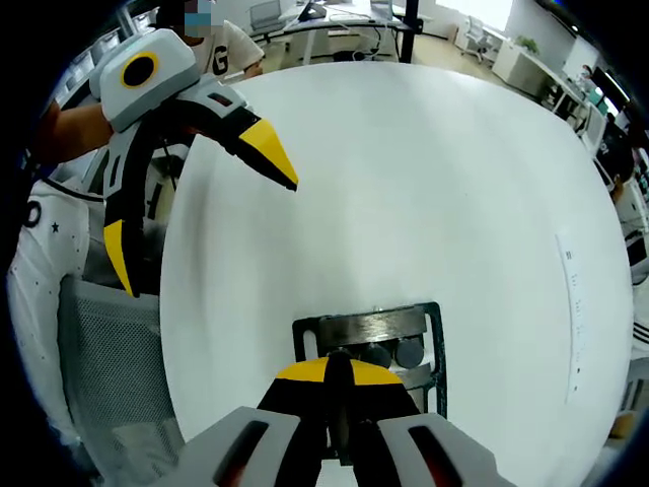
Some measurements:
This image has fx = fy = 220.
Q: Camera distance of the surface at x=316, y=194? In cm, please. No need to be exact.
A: 23 centimeters
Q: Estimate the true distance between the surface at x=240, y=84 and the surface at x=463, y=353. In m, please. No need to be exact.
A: 0.61 meters
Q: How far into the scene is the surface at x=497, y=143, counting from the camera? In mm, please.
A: 248 millimeters
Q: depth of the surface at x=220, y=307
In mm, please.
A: 197 millimeters
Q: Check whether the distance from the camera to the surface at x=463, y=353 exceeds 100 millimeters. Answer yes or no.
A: yes
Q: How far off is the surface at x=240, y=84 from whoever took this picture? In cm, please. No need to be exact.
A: 33 centimeters
